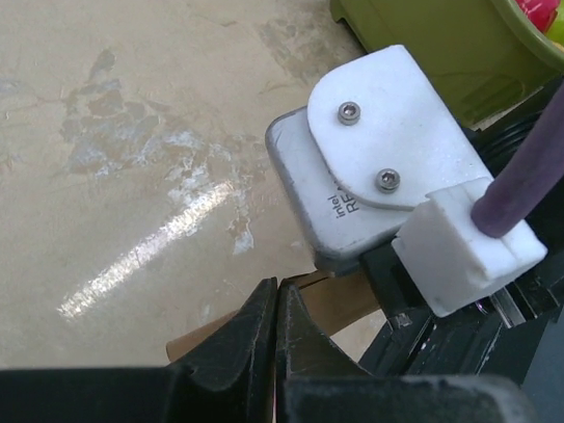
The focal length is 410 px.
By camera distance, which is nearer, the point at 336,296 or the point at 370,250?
the point at 370,250

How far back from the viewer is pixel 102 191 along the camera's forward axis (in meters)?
0.31

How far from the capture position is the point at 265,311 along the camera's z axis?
109 mm

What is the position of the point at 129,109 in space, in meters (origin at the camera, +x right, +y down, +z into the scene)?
(-0.124, -0.083, 0.337)

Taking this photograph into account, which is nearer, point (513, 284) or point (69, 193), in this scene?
point (513, 284)

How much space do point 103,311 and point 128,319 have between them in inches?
0.68

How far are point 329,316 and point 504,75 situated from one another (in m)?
0.30

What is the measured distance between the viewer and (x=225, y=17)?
1.345ft

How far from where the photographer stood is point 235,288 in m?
0.32

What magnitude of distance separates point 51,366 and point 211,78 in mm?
264

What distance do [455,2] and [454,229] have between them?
1.133 ft

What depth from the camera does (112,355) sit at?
272 mm

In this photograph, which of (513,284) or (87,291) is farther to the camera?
(87,291)

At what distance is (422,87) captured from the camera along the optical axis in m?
0.10

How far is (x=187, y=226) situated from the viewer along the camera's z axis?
322mm

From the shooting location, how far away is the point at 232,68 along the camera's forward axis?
0.39 meters

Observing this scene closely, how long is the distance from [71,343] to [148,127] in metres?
0.17

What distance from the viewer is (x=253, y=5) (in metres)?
0.43

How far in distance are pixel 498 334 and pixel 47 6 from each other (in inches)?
19.94

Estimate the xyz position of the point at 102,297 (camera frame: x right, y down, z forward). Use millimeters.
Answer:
(-124, 60, 282)

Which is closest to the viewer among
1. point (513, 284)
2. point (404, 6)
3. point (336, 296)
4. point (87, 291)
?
point (513, 284)

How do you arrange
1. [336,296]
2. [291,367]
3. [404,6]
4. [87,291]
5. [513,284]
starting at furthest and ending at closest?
1. [404,6]
2. [87,291]
3. [336,296]
4. [513,284]
5. [291,367]

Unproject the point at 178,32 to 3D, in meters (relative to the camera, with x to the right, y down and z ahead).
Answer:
(-0.096, -0.165, 0.382)
